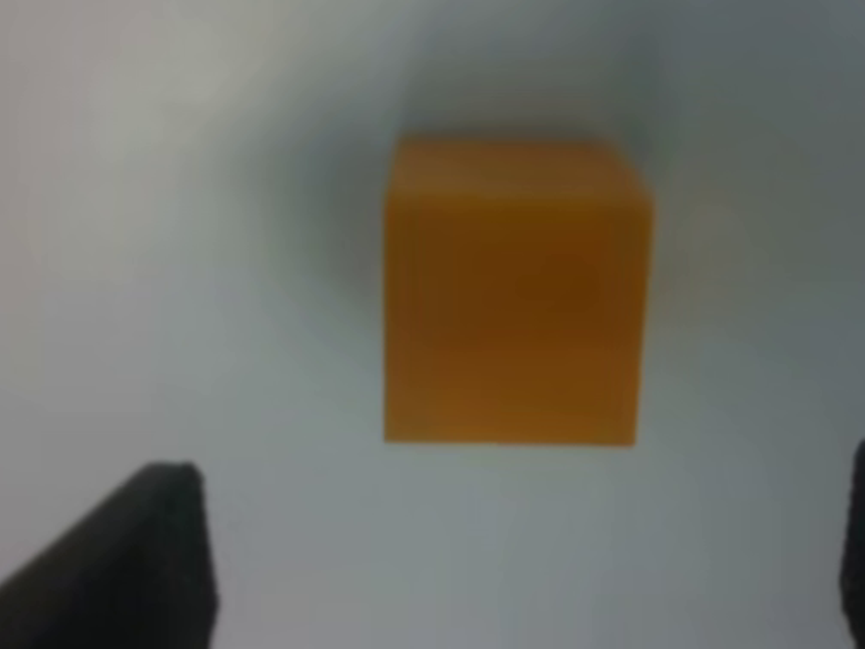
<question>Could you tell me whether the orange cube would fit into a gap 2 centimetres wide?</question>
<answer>No.</answer>
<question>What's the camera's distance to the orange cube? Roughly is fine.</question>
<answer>15 centimetres.</answer>
